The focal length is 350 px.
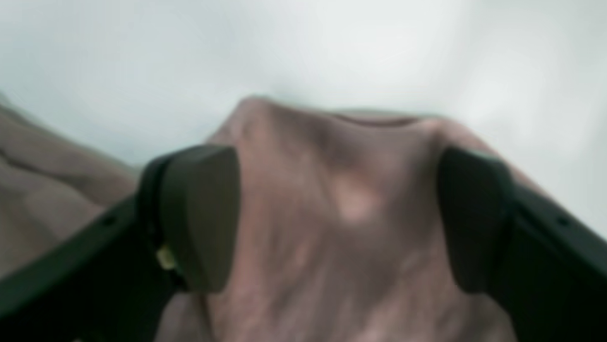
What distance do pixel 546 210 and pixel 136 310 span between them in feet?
0.29

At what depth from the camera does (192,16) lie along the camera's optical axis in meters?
0.15

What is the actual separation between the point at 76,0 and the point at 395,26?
14.2cm

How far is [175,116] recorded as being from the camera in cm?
14.6

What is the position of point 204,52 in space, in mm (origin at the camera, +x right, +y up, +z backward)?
(-39, 47, -144)

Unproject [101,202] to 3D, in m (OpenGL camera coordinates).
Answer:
(-0.070, -0.011, -0.127)

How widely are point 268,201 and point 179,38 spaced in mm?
84

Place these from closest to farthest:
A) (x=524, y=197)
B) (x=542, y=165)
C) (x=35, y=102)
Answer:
(x=524, y=197)
(x=542, y=165)
(x=35, y=102)

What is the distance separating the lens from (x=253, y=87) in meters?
0.14

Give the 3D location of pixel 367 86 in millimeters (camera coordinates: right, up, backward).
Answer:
(23, 30, -122)

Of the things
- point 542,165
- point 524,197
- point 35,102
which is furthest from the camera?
point 35,102

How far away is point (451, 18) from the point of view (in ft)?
0.38

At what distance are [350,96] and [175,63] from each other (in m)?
0.07

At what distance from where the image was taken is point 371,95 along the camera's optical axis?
120 mm

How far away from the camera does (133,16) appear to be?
155 millimetres

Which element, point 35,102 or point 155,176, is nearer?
point 155,176

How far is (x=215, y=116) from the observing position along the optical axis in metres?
0.14

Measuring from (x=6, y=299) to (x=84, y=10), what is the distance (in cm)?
15.0

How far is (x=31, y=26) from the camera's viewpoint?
0.569 ft

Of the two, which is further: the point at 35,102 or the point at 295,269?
the point at 35,102

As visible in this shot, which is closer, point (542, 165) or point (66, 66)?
point (542, 165)

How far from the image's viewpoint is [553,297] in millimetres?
59
